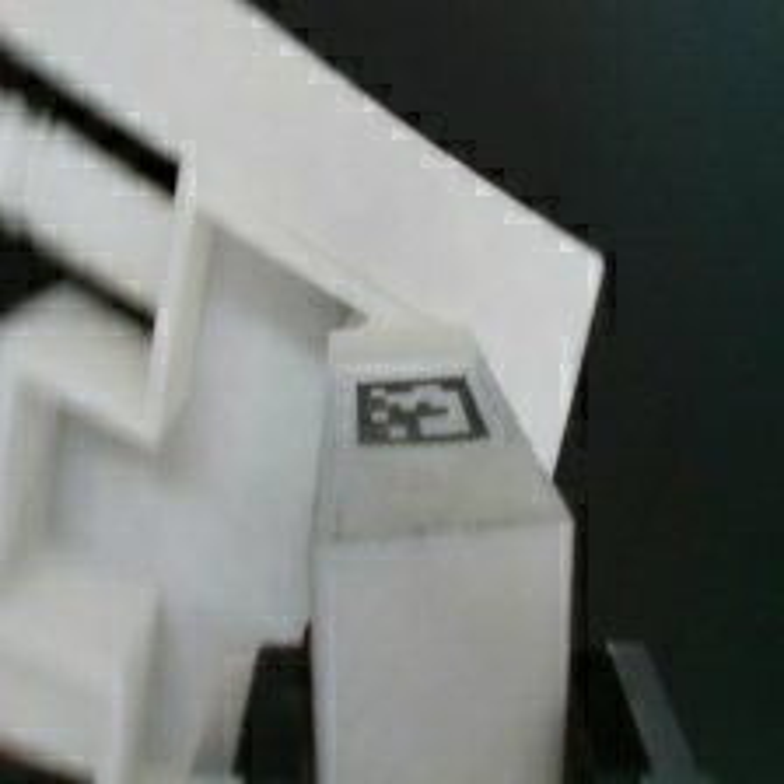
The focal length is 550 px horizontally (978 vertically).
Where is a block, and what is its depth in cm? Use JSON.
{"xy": [428, 526], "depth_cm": 6.4}
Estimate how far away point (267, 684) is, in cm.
7.7
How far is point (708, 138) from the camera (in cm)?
15.4
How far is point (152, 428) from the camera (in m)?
0.125
